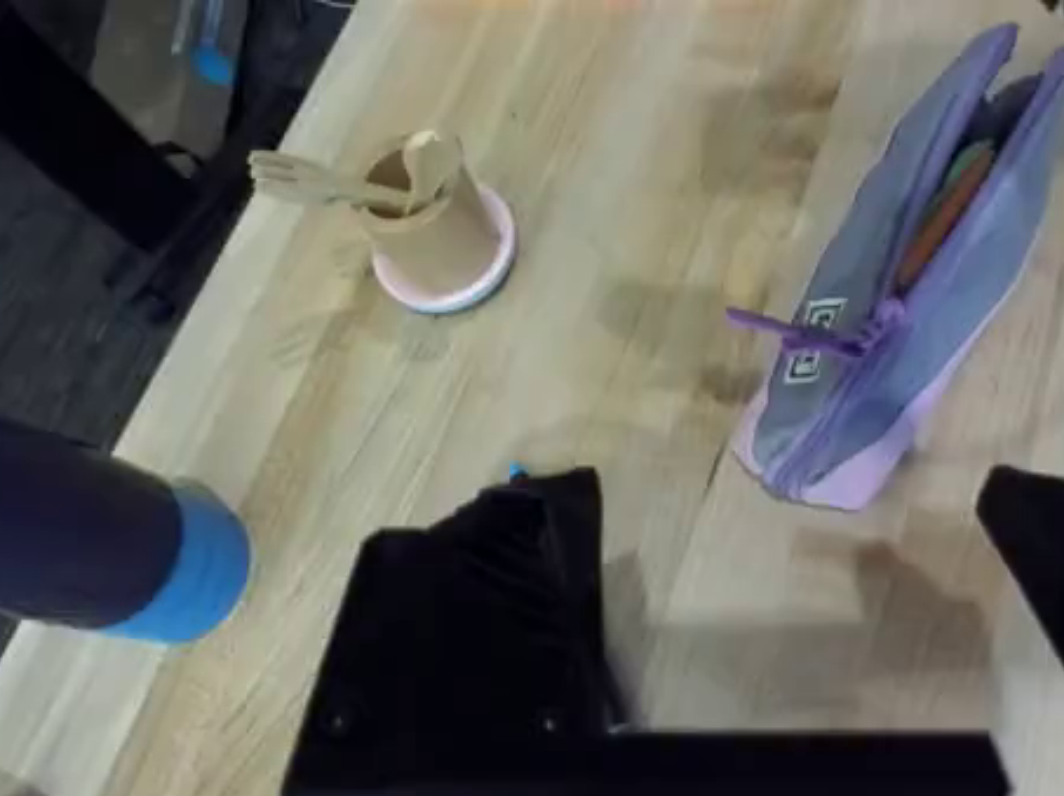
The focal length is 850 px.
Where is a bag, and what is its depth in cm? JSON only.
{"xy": [924, 257], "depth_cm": 33.7}
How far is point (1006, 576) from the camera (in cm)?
37.7
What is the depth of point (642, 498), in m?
0.414
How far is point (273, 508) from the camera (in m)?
0.445
